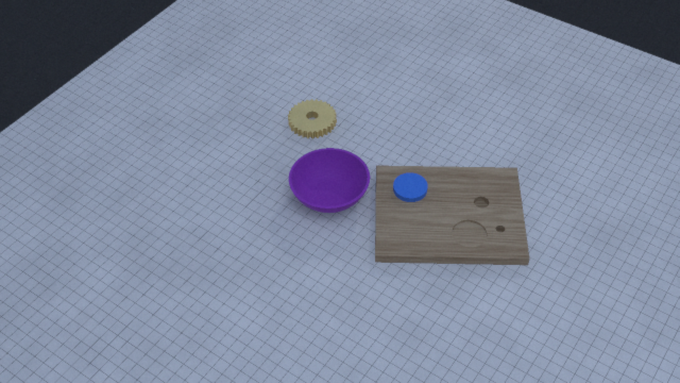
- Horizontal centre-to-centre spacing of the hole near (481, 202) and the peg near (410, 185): 7.7 centimetres
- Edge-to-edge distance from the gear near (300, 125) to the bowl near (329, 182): 4.9 centimetres
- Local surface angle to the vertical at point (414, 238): 90 deg
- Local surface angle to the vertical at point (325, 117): 90 deg
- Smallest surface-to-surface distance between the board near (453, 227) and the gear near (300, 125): 8.1 centimetres
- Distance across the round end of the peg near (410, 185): 3.7 centimetres
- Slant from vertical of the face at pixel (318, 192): 90 deg
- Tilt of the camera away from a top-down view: 41 deg
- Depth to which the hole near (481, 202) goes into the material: 0.7 centimetres
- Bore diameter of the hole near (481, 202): 1.6 centimetres
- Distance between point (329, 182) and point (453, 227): 14.6 centimetres
